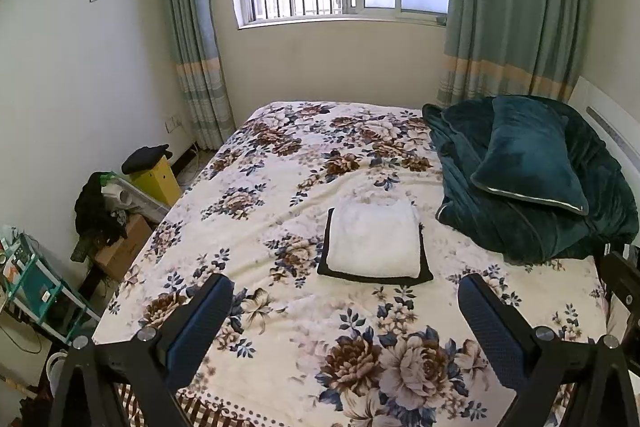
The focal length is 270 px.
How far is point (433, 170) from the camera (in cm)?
105.0
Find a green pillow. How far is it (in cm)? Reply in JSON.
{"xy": [527, 158], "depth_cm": 72.5}
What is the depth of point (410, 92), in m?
1.619
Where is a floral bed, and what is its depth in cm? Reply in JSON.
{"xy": [296, 176], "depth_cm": 105.4}
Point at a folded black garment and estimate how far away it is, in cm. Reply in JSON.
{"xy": [424, 270], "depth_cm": 73.7}
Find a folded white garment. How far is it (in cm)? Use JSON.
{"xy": [374, 239], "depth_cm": 73.6}
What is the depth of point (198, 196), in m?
1.012
